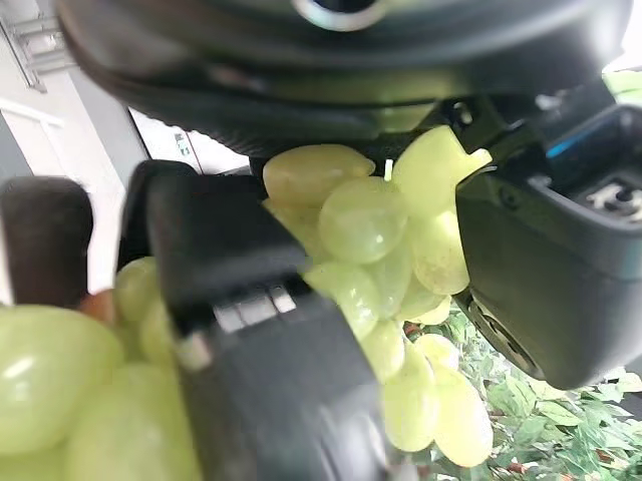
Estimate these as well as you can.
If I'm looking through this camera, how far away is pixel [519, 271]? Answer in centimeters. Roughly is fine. 6cm
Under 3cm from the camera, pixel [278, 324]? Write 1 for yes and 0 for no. 0
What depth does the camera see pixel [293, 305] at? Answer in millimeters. 66mm
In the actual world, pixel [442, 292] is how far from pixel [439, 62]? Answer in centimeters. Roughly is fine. 6cm
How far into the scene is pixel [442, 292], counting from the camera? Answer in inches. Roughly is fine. 3in
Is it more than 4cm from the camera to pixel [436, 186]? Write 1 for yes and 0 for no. 1
